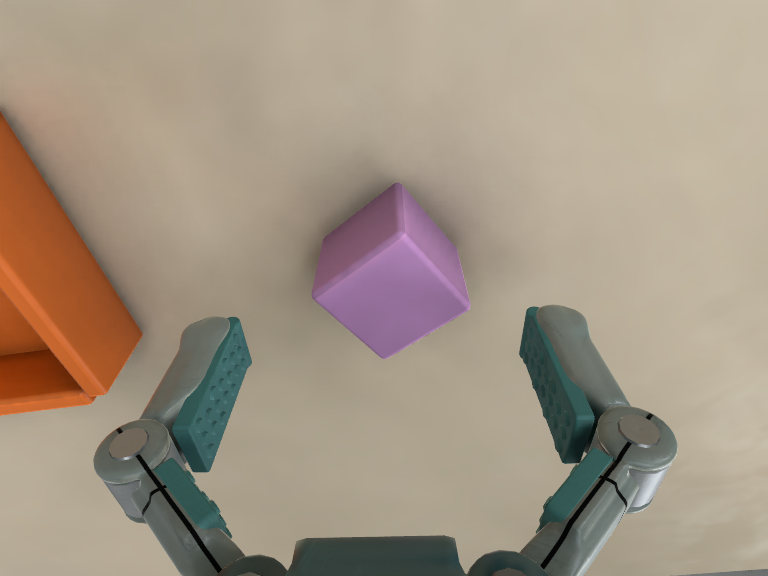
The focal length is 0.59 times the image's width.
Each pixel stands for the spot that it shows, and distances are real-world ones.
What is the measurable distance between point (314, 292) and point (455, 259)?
0.165 ft

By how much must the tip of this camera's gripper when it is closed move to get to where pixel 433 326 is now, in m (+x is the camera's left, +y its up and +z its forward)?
(-0.016, -0.001, 0.028)

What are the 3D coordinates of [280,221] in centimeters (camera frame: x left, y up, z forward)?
(3.7, 2.4, 16.6)

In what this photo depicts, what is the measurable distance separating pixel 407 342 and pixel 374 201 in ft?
0.159

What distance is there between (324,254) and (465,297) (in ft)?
0.160

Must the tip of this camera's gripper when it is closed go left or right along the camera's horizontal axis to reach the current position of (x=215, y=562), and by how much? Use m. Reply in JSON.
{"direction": "left", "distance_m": 0.026}

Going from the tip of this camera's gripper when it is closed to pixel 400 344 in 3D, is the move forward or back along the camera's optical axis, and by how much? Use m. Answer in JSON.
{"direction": "forward", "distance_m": 0.032}

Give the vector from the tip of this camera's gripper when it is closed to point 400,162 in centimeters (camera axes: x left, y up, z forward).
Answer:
(-0.6, 5.3, 3.3)

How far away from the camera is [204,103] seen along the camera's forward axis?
0.466 ft

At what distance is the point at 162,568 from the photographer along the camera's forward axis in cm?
32.7

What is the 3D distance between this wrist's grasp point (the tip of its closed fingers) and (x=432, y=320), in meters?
0.030

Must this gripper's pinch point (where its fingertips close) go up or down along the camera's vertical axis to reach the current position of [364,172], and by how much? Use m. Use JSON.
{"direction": "up", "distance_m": 0.050}

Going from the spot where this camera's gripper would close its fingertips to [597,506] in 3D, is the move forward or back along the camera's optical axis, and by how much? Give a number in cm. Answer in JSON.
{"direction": "back", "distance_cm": 4.7}

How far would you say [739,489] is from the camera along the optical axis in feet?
0.876

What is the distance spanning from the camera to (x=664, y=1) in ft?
0.414

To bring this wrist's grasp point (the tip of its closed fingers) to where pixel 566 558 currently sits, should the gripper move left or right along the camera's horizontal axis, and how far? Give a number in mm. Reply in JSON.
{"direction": "right", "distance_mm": 28}

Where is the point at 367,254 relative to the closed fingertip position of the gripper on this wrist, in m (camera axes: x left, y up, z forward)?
(0.004, 0.021, 0.013)

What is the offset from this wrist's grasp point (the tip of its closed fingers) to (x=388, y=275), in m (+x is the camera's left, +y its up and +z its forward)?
(-0.002, 0.015, 0.016)

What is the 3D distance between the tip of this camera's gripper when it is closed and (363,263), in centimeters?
2.4

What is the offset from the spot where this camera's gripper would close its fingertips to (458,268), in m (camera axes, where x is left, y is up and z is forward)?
(-0.025, 0.018, 0.036)
